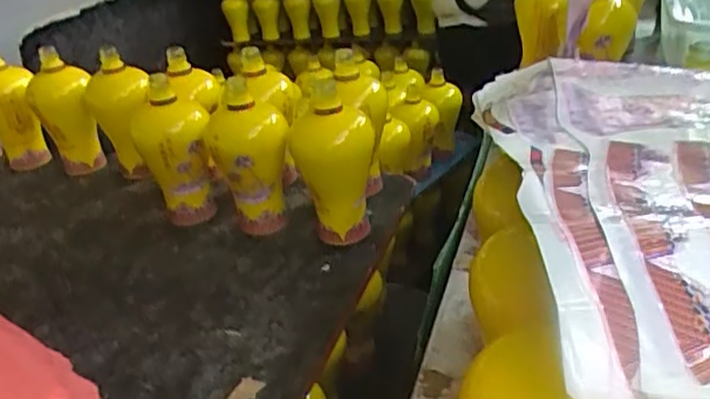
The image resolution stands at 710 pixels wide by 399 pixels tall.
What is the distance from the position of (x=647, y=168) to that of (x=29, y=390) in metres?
0.356

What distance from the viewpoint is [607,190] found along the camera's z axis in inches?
14.98

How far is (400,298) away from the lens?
115.7 cm

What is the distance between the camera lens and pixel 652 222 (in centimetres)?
35.0

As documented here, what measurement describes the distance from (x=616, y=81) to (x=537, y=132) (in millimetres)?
106

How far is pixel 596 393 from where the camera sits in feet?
0.908

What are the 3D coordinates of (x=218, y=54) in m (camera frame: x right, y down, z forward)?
(-0.451, -0.478, 2.204)

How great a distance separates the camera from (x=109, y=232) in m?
0.970

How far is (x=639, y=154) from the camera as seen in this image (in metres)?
0.428

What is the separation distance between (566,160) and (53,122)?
2.798 feet

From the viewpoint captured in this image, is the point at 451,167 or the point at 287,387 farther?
the point at 451,167

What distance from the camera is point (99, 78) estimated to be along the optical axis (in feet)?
3.217

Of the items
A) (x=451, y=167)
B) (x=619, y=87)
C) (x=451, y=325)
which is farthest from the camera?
(x=451, y=167)

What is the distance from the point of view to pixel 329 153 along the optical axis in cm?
76.9

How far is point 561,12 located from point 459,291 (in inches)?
17.66

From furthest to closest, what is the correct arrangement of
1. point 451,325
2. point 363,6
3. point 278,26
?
point 278,26 → point 363,6 → point 451,325

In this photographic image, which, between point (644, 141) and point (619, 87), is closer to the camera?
point (644, 141)

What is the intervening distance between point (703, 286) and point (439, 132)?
3.571ft

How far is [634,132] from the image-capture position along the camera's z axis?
18.08 inches

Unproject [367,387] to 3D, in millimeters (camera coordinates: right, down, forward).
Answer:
(18, 281, 996)

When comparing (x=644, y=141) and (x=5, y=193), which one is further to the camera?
(x=5, y=193)

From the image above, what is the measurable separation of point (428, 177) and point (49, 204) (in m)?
0.781

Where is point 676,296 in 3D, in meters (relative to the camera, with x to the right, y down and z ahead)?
(0.147, 0.044, 0.305)
